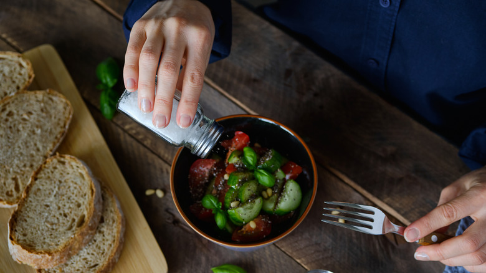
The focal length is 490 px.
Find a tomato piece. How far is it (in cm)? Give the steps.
Position in the image: (200, 176)
Edge pixels: (193, 199), (205, 159)
Size in pixels = sqrt((205 - 193)**2 + (199 - 159)**2) = 42 px
True size ~ 4.4 cm
Distance = focal length * true size / size in pixels = 490 * 4.4 / 42 = 51.3 cm
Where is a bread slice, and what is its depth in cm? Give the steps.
Position in the image: (55, 214)
Edge pixels: (29, 263), (81, 162)
Size in pixels = sqrt((81 - 29)**2 + (263 - 162)**2) = 114 px
True size ~ 12.8 cm
Distance = focal length * true size / size in pixels = 490 * 12.8 / 114 = 55.0 cm
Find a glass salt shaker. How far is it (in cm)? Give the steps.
Position in the image: (172, 131)
Edge pixels: (118, 103), (216, 141)
Size in pixels = sqrt((216 - 118)**2 + (141 - 103)**2) = 105 px
True size ~ 10.3 cm
Distance = focal length * true size / size in pixels = 490 * 10.3 / 105 = 48.1 cm
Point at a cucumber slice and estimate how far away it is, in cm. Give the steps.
Position in the image: (289, 198)
Edge pixels: (280, 214), (296, 182)
Size in pixels = sqrt((296 - 280)**2 + (214 - 182)**2) = 36 px
True size ~ 3.6 cm
Distance = focal length * true size / size in pixels = 490 * 3.6 / 36 = 49.0 cm
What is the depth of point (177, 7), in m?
0.491
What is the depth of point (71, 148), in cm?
59.8
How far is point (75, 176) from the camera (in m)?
0.566
